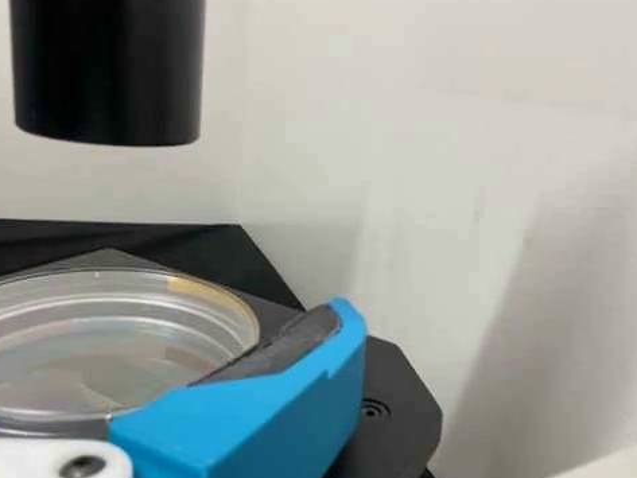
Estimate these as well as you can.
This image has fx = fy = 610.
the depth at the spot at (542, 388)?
32.9 cm

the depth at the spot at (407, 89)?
44.9 cm

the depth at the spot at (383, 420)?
17.2 cm

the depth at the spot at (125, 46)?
13.9 cm

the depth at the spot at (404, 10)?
45.0 cm

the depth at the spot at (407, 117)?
45.0 cm

